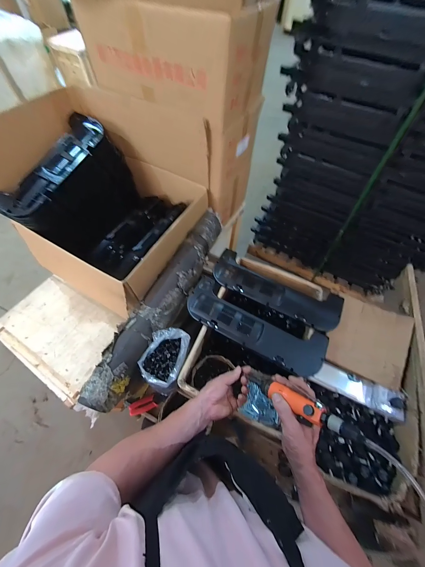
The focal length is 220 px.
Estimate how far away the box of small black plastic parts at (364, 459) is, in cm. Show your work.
Endpoints: (311, 381), (414, 489)
Real span ≈ 43.9 cm
Span in the image = √((414 − 311)² + (489 − 381)²) = 149 px
Distance from the camera = focal length × real span / span in the image = 220 × 43.9 / 149 = 64.8 cm
